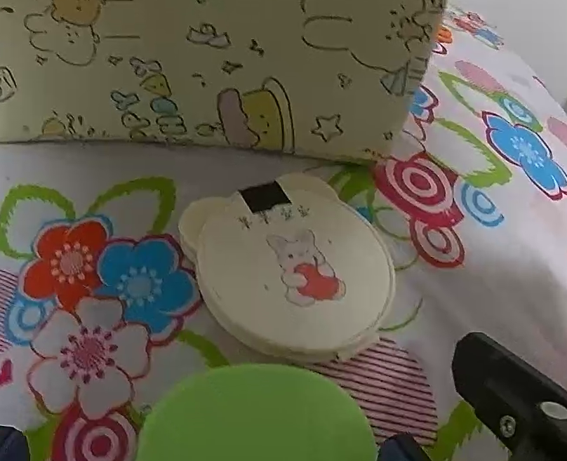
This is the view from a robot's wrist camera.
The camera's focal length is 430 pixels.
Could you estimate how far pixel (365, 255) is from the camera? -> About 16.2 centimeters.
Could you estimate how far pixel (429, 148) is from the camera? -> About 23.6 centimeters.
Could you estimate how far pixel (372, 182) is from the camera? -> About 20.2 centimeters.
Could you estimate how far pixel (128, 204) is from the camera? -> About 16.6 centimeters.
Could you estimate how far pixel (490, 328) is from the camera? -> About 16.5 centimeters.
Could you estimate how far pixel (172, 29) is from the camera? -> About 14.2 centimeters.
